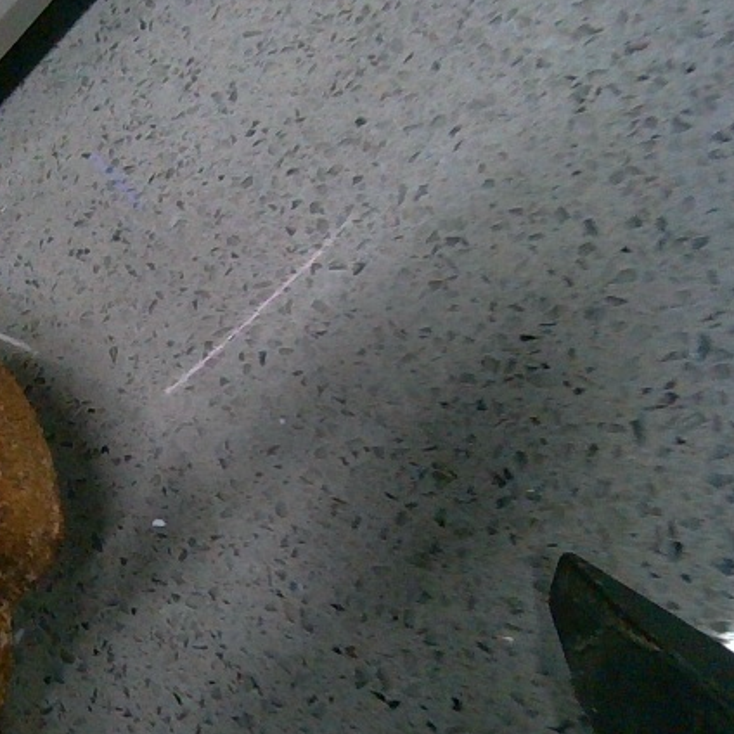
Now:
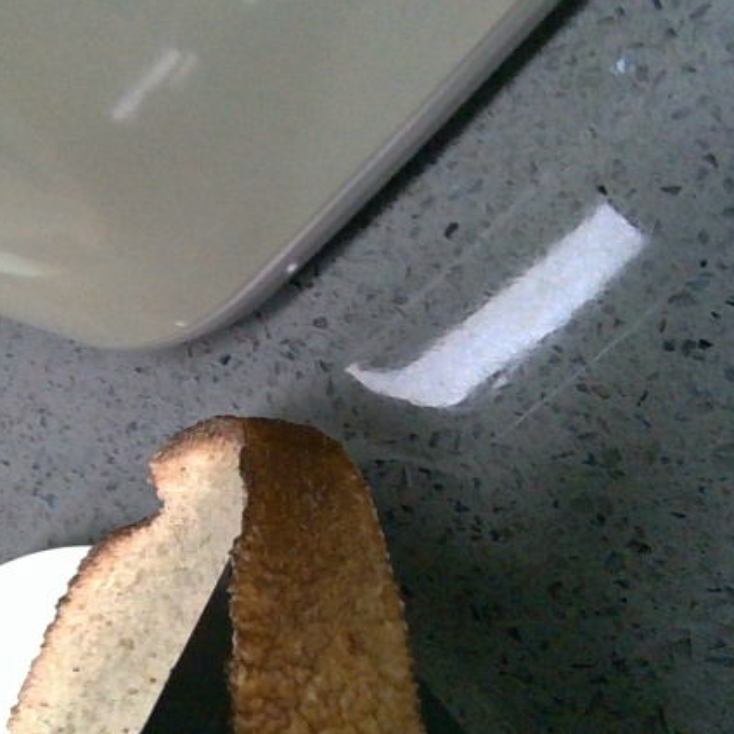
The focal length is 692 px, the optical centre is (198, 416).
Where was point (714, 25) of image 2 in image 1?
[115, 55]
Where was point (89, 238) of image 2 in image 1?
out of view
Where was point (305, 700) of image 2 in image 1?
on the gripper
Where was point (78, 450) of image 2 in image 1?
out of view
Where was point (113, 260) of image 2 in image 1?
out of view
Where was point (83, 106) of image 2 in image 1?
out of view
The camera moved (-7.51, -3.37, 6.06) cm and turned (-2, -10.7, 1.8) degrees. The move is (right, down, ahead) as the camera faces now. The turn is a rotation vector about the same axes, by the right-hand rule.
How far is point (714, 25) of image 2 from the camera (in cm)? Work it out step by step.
In image 1: (115, 55)
Lens distortion: small
Corrected for the turn = (115, 55) rotated by (2, 10.7, -1.8) degrees = (233, 27)
Disparity in x = 233 − 714 = -481 px
Pixels from centre = 233 − 198 = 35 px
Depth = (focal length × move right − pixels from centre × move ahead) / disparity = (692 × (-7.51) − 35 × 6.06) / (-481) = (-5196.92 − 212.1) / (-481) = -5409.02 / (-481) = 11.2 cm
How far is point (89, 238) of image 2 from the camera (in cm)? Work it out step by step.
In image 1: out of view, so can't triangulate
Estimated depth ≈ 10.5 cm
